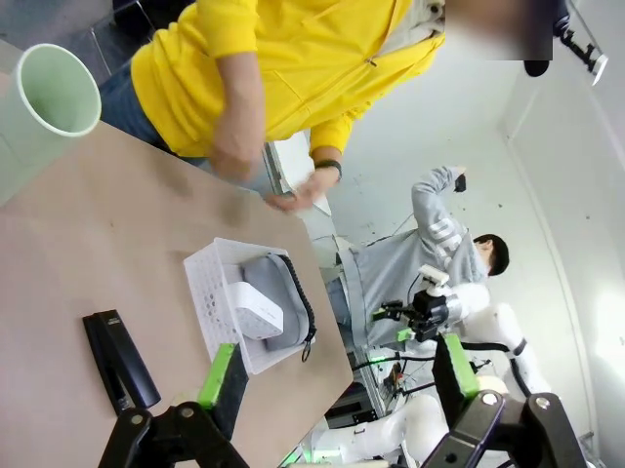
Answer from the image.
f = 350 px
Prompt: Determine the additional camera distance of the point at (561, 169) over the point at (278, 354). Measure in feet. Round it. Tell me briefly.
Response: 6 feet more distance.

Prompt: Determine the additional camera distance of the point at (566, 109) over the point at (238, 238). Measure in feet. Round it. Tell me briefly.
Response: 5 feet more distance.

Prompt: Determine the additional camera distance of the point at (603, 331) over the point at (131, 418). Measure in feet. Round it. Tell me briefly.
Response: 7 feet more distance.

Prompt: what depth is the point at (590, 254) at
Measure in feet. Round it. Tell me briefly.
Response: The point at (590, 254) sits about 8 feet away.

